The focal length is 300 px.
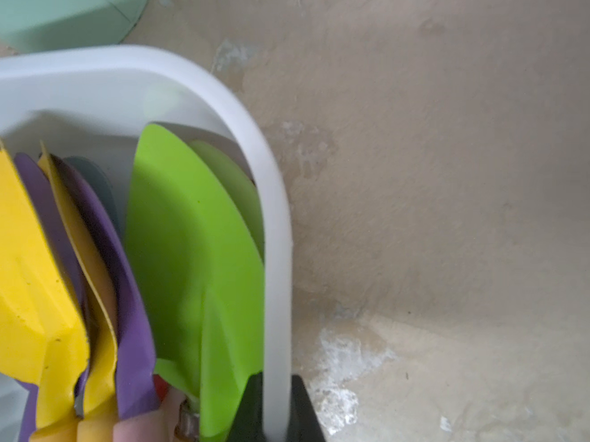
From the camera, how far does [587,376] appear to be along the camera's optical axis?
12.4cm

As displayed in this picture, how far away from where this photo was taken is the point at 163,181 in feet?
0.365

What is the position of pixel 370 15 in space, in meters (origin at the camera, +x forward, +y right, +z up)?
(0.136, 0.032, 0.084)

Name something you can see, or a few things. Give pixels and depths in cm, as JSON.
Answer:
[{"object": "white storage box", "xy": [81, 72], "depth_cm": 8.1}]

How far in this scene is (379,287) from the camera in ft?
0.440

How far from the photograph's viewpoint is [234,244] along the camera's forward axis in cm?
10.7

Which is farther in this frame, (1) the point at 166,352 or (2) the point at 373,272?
(2) the point at 373,272

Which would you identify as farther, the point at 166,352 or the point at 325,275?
the point at 325,275

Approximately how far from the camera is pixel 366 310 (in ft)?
0.442

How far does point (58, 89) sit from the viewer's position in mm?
91

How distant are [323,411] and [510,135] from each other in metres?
0.135

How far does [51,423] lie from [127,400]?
34 millimetres

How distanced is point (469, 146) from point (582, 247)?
55 mm

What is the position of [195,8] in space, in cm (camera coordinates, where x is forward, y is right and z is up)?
(14.6, -4.9, 9.8)

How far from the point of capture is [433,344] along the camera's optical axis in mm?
131

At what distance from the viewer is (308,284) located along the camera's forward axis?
0.137 metres
